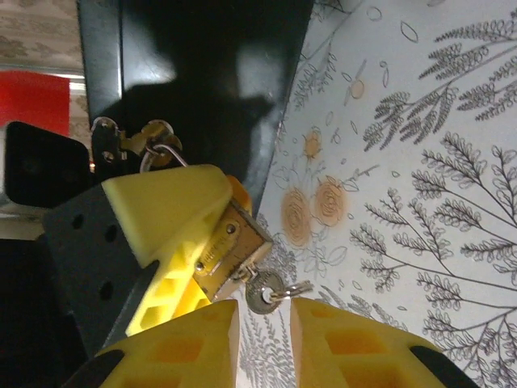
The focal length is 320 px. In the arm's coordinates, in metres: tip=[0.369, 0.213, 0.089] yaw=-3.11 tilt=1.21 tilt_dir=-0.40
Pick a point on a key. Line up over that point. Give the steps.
Key: at (273, 293)
Where the gripper would land: (441, 278)
Offset right in the picture ≈ -0.007 m
Offset up in the picture ≈ 0.003 m
Picture right, in the arm's axes = (cos(yaw), sin(yaw)) = (cos(-3.11), sin(-3.11)) = (-1.000, -0.032)
Picture up, in the arm's axes = (-sin(yaw), cos(yaw)) = (0.032, -1.000)
Move = offset right × picture right + offset up × picture up = -0.007 × (-1.000, -0.032) + 0.003 × (0.032, -1.000) = (0.007, -0.003) m
Goal = tip + move = (0.369, 0.213) + (0.007, -0.003) = (0.376, 0.210) m
Distance to move = √(0.007² + (-0.003)²) = 0.008 m
Lined up already (within 0.02 m)? 0.008 < 0.02, so yes
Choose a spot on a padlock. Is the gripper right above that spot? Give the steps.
Padlock: at (230, 246)
Where the gripper would land: (441, 278)
Offset right in the picture ≈ -0.016 m
Offset up in the picture ≈ 0.019 m
Picture right, in the arm's axes = (cos(yaw), sin(yaw)) = (cos(-3.11), sin(-3.11)) = (-1.000, -0.032)
Picture up, in the arm's axes = (-sin(yaw), cos(yaw)) = (0.032, -1.000)
Move = offset right × picture right + offset up × picture up = -0.016 × (-1.000, -0.032) + 0.019 × (0.032, -1.000) = (0.017, -0.018) m
Goal = tip + move = (0.369, 0.213) + (0.017, -0.018) = (0.386, 0.195) m
Distance to move = √(0.017² + (-0.018)²) = 0.025 m
Lined up (within 0.02 m)? 0.025 ≥ 0.02, so no
